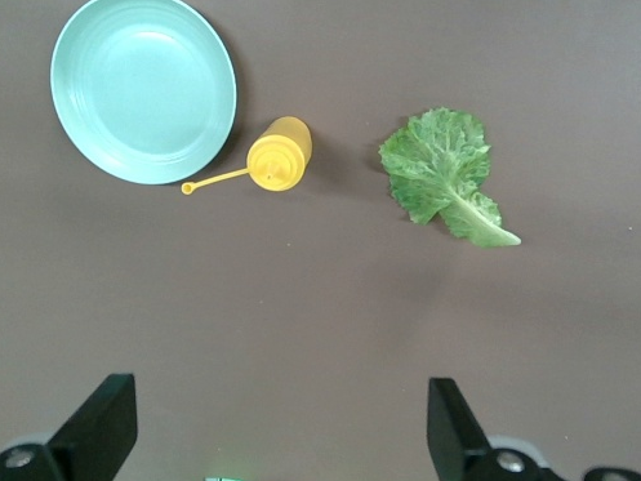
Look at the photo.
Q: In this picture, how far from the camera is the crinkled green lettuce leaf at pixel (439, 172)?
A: 524 millimetres
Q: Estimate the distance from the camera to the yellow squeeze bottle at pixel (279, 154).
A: 402 millimetres
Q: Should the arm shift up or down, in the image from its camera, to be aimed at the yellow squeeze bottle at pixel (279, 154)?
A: Up
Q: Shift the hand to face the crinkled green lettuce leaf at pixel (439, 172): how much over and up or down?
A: Right 140 millimetres and up 54 millimetres
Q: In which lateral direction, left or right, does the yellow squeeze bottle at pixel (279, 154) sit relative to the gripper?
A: Left
